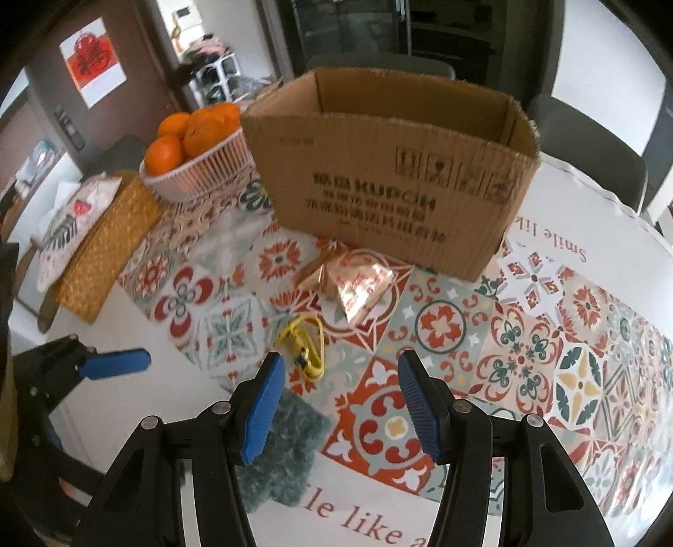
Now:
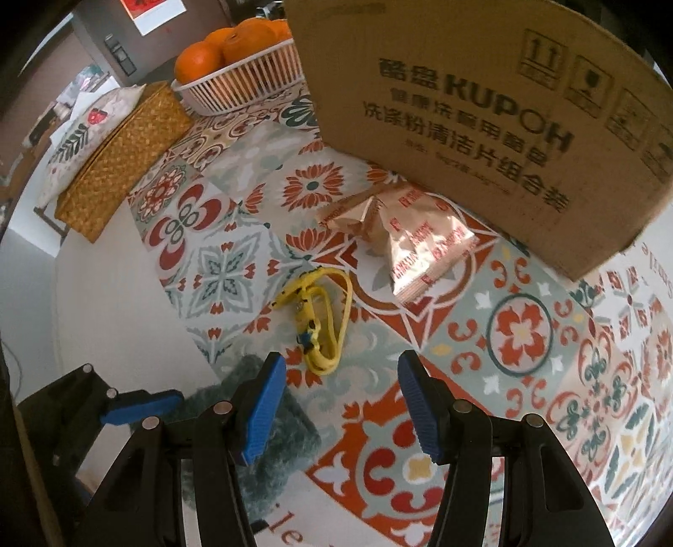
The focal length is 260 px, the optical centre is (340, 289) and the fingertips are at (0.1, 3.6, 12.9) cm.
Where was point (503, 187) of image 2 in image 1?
[404, 238]
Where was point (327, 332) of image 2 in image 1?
[313, 354]
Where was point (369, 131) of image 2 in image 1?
[312, 216]
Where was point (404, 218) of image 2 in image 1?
[345, 274]
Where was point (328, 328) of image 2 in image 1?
[313, 351]
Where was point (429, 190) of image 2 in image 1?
[359, 247]
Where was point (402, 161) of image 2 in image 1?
[337, 231]
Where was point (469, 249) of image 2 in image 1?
[392, 282]
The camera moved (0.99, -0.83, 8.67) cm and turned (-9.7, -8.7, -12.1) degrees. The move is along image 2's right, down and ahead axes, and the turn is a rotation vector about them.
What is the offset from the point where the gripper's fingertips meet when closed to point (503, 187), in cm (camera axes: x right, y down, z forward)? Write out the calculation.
Same point in image 1: (404, 238)
Lens distortion: too large to triangulate
Estimated depth ~ 12.0 cm
Right of the camera ~ 9.4 cm
Down from the camera ~ -5.9 cm
From the fingertips = (right, down, depth) - fingertips = (9.4, -5.9, 12.0) - (0.1, 3.6, 12.9) = (9.3, -9.5, -0.9) cm
Is that point where the fingertips would close? no
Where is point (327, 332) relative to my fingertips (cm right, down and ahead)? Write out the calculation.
Same point in image 1: (313, 354)
Lens distortion: small
With the camera's turn undone = (313, 354) rotated by (9.7, 8.7, 12.1) degrees = (345, 306)
Parallax in y = 306 - 332 = -26 px
Pixels from centre = 306 - 289 = 17 px
Depth = (focal length * move down - pixels from centre * move ahead) / parallax = (260 * (-0.83) - 17 * 8.67) / (-26) = (-215.8 - 147.39) / (-26) = -363.19 / (-26) = 14.0 cm
Right of the camera = (x - centre x) * depth / focal length = (327 - 340) * 14.0 / 260 = -0.7 cm
Down from the camera = (y - centre y) * depth / focal length = (332 - 289) * 14.0 / 260 = 2.3 cm
From the fingertips = (right, down, depth) - fingertips = (-0.7, 2.3, 14.0) - (0.1, 3.6, 12.9) = (-0.8, -1.3, 1.1) cm
Is that point where the fingertips would close? maybe
